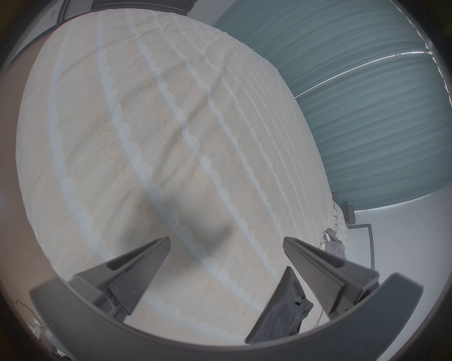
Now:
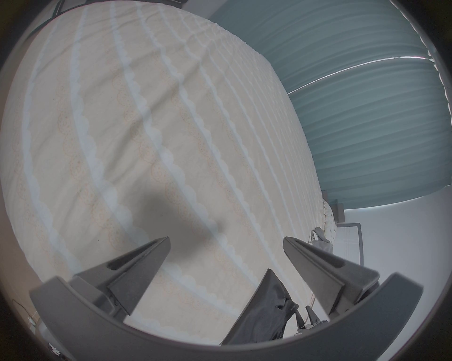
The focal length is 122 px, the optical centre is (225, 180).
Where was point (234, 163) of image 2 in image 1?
[257, 168]
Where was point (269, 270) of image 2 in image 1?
[288, 267]
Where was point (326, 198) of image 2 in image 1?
[336, 200]
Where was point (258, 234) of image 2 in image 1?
[279, 233]
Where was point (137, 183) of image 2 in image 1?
[182, 186]
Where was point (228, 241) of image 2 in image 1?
[255, 238]
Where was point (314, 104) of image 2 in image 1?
[321, 107]
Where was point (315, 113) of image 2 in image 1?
[323, 115]
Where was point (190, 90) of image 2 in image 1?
[216, 101]
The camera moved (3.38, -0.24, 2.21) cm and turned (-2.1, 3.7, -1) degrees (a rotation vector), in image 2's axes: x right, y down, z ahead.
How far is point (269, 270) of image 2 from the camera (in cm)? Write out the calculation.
In image 1: (288, 267)
Lens distortion: too large to triangulate
Depth by eye ≈ 24.4 cm
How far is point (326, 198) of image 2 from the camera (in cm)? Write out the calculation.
In image 1: (336, 200)
Lens distortion: too large to triangulate
Depth by eye ≈ 136.4 cm
